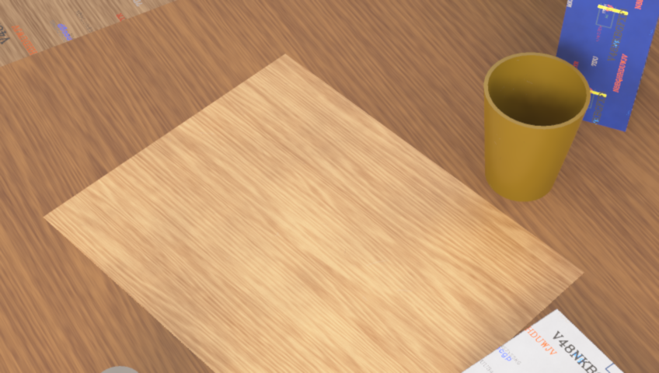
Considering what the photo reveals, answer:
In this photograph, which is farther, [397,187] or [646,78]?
[646,78]

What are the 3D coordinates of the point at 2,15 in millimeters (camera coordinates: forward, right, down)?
(2337, -551, -288)

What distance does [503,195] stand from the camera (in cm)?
109.9

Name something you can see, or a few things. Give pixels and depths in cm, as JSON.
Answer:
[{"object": "cup", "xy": [535, 101], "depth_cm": 109.5}]

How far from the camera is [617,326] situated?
1.023 meters

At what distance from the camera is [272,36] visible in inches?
47.72

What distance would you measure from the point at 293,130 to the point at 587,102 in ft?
0.811

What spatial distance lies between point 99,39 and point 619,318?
1.655 feet

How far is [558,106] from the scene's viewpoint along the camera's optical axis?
42.74 inches

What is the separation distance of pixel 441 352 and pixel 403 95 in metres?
0.258

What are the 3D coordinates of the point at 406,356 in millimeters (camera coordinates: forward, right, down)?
(1001, 55, 123)

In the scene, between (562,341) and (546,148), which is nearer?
(562,341)

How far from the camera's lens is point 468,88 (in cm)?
117.8

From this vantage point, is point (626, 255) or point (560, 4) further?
point (560, 4)

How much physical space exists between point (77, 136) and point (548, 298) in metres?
0.401

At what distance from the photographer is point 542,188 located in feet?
3.568

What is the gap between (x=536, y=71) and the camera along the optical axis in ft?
3.530

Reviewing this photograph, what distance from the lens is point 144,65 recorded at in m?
1.184
